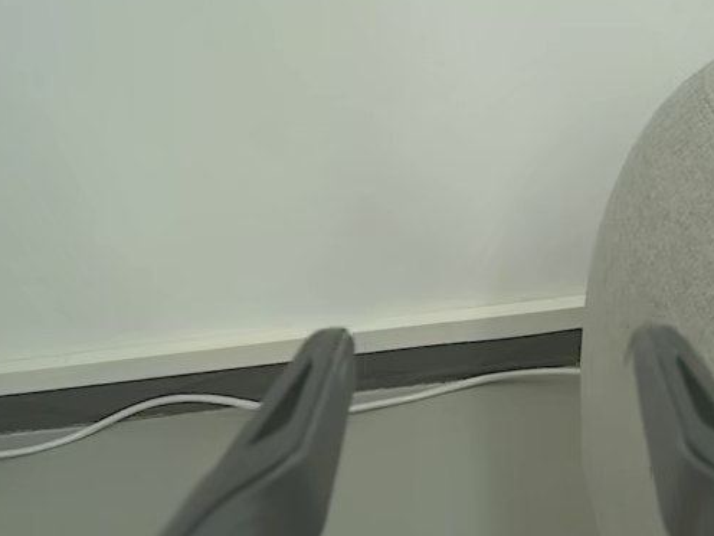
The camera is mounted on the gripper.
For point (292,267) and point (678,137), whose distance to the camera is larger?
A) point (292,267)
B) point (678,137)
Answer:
A)
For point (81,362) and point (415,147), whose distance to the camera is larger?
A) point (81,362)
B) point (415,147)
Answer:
A)
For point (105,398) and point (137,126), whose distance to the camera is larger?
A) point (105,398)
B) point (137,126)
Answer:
A)
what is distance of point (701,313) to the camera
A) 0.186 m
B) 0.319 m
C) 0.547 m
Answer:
A)
